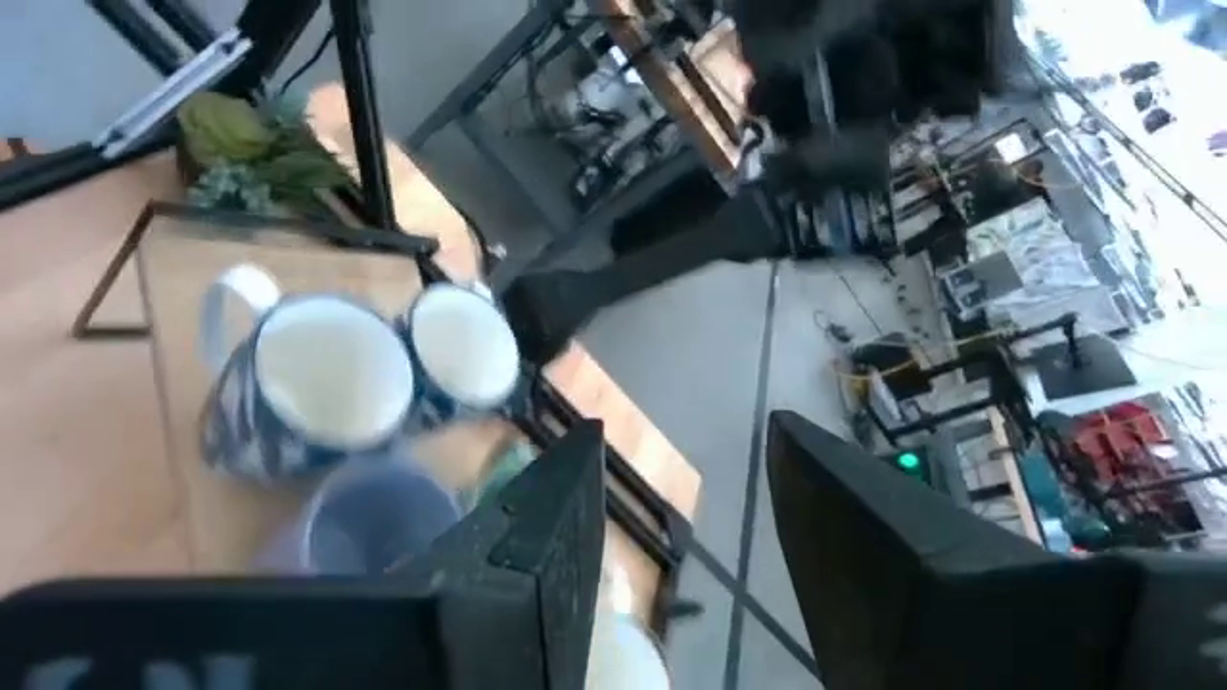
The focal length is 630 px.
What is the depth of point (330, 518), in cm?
32.5
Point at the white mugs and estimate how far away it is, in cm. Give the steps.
Pixel: (338, 374)
Endpoints: (306, 296), (309, 471)
Apparent size = √((309 − 306)² + (471 − 296)²) = 175 px
Real size ≈ 8.7 cm
Depth = focal length × real size / apparent size = 630 × 8.7 / 175 = 31.3 cm
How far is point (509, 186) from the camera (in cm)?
219.4
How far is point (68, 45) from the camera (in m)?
0.538
